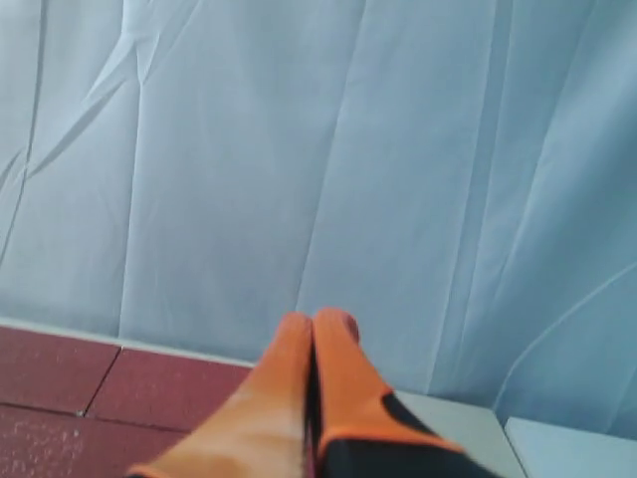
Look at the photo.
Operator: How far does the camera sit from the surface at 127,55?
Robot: 56.9 centimetres
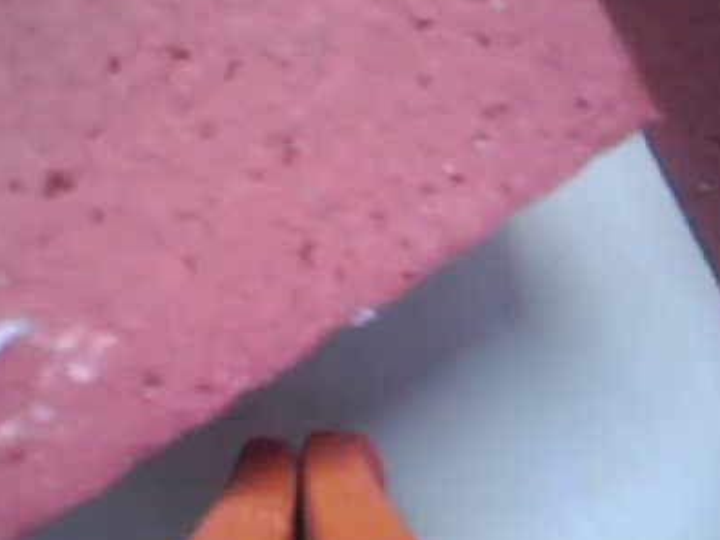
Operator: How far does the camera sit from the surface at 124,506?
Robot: 13.5 centimetres
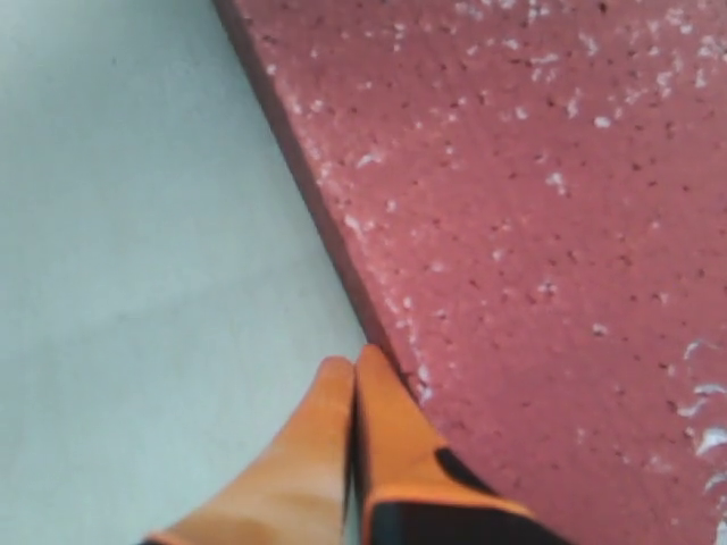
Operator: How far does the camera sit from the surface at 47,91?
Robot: 14.6 centimetres
